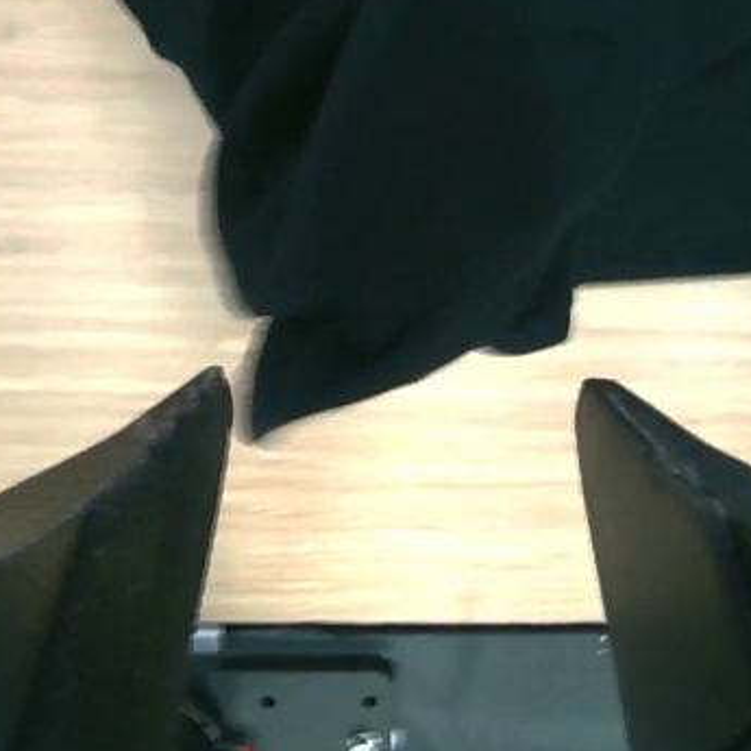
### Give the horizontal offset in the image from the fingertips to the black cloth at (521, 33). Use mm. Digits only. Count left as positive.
-31

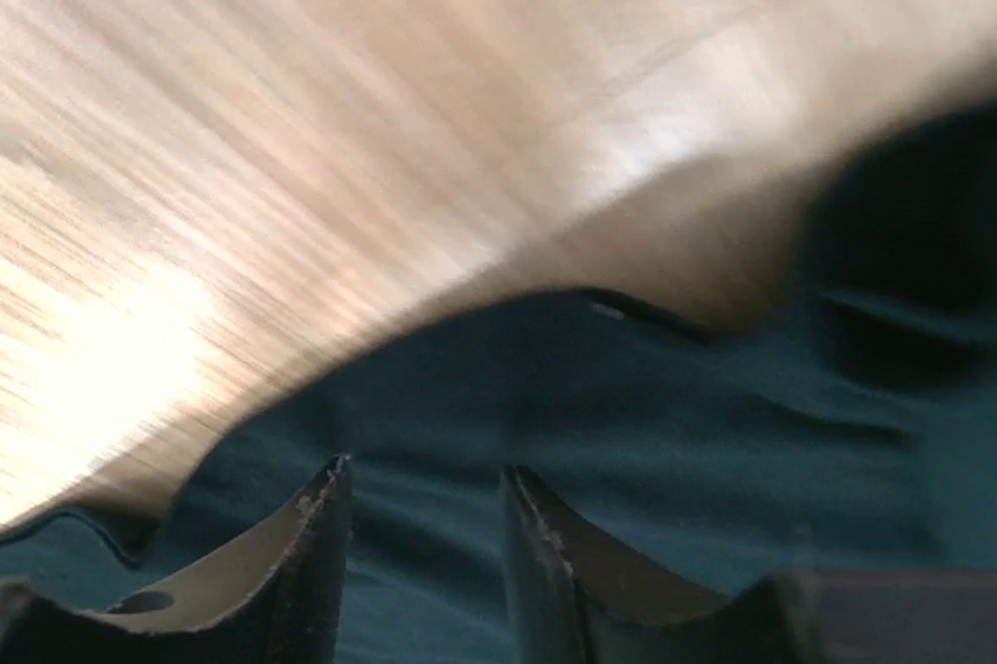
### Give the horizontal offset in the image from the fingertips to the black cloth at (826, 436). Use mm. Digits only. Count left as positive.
-85

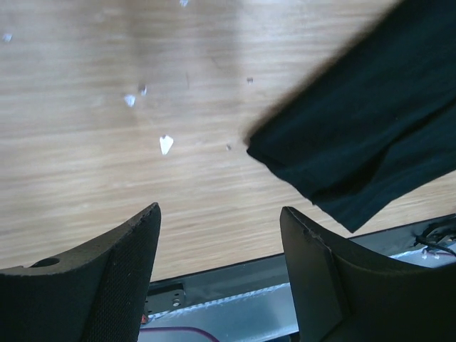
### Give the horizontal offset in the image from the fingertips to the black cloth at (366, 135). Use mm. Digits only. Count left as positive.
-121

